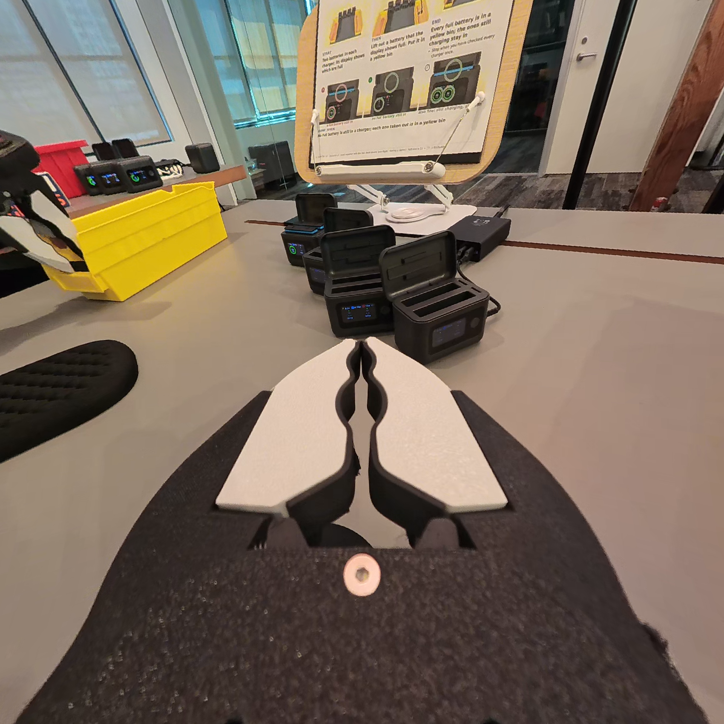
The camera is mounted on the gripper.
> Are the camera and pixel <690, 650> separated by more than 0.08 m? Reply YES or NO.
YES.
